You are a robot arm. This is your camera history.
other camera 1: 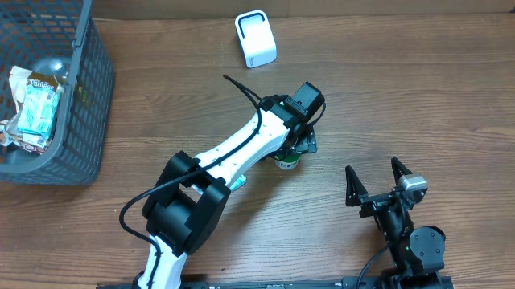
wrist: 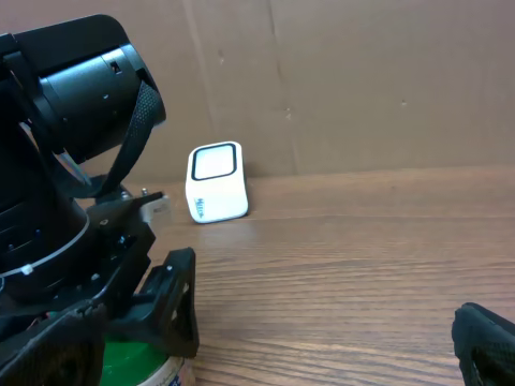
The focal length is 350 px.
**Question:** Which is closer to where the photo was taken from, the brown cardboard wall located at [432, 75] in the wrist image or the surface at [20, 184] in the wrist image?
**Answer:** The surface at [20, 184] in the wrist image.

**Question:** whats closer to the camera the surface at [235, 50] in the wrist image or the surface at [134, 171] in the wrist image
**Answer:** The surface at [235, 50] in the wrist image.

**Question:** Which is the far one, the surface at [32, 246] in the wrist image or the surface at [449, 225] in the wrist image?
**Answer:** The surface at [449, 225] in the wrist image.

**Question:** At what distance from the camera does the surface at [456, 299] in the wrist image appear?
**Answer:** 310 millimeters.

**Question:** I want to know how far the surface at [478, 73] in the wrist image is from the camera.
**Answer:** 485 millimeters.

